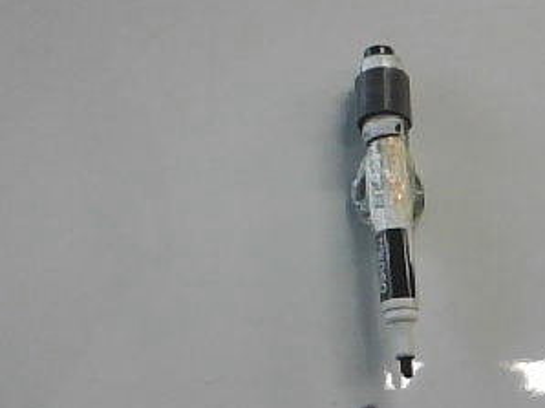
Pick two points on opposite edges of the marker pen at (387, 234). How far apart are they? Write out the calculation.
Actual size ≈ 12.5 cm
Edges: (387, 46), (387, 352)
Size in the image = 352 − 46 = 306 px
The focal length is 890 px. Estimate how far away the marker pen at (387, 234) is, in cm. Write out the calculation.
Distance from the camera = focal length × actual size ÷ size in the image = 890 × 12.5 ÷ 306 = 36.4 cm
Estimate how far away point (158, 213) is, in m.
0.380
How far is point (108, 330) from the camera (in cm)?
37.2
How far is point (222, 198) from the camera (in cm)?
38.1
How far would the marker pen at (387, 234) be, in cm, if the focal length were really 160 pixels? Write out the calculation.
Distance from the camera = focal length × actual size ÷ size in the image = 160 × 12.5 ÷ 306 = 6.5 cm
